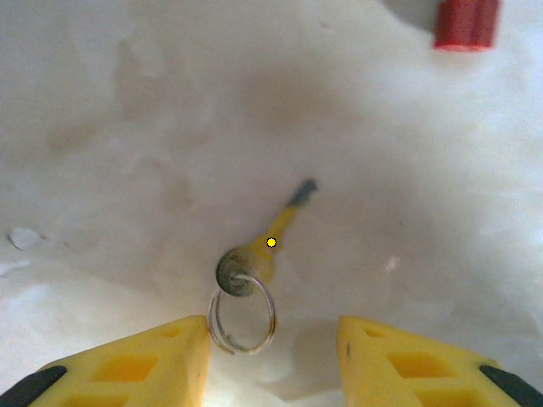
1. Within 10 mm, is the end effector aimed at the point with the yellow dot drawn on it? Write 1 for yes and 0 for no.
0
